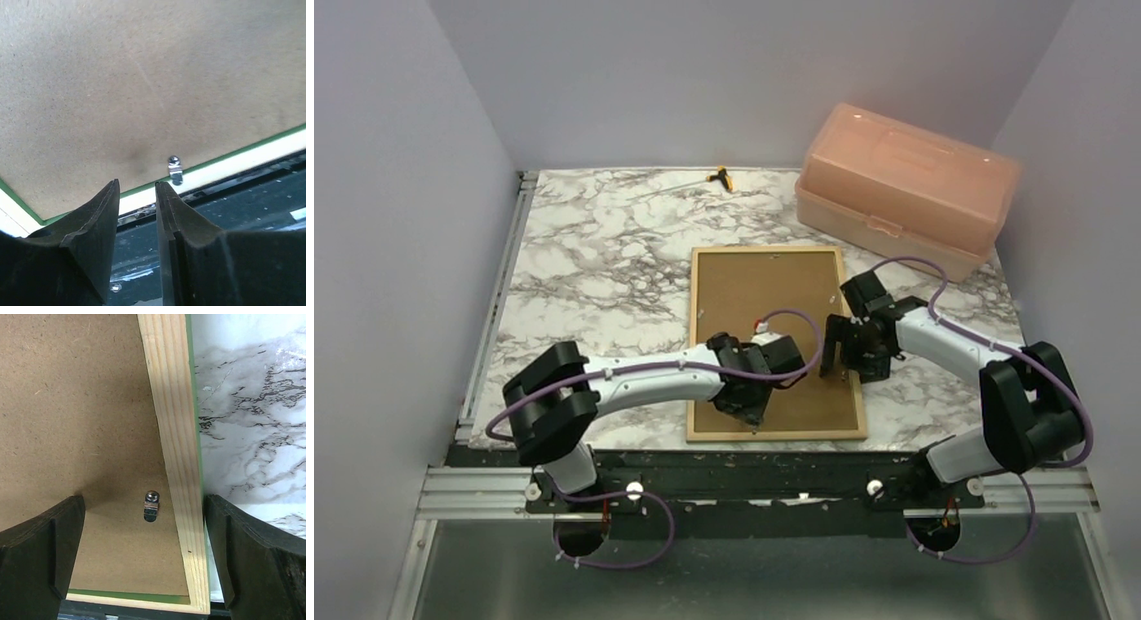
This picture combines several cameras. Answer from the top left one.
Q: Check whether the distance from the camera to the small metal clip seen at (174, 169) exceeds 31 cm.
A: no
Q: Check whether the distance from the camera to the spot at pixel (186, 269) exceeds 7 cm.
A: no
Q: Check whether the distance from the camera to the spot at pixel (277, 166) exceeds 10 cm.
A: yes
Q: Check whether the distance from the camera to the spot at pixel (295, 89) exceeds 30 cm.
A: no
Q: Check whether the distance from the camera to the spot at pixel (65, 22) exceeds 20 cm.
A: no
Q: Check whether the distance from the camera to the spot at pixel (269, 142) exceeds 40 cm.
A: no
